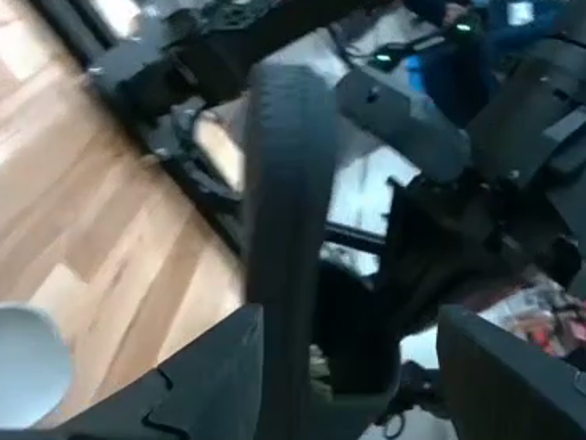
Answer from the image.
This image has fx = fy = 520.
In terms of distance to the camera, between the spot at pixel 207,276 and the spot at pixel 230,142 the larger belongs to the spot at pixel 230,142.
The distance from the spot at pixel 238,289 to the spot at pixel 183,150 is 18.8 cm.
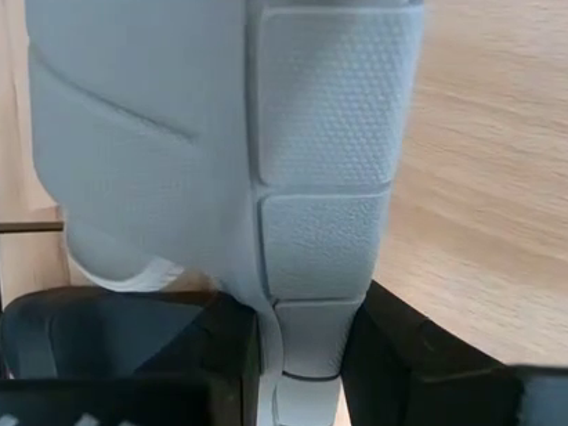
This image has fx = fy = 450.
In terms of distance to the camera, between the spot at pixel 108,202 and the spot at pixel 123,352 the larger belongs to the spot at pixel 123,352.
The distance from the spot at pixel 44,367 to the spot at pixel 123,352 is 6.3 cm.
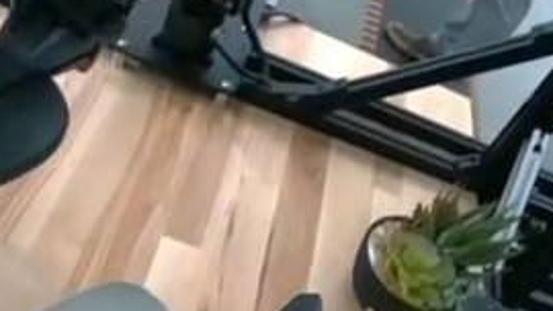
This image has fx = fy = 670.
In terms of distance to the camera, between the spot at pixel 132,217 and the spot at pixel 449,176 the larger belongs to the spot at pixel 449,176.
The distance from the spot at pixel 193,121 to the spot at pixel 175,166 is 6.6 cm.
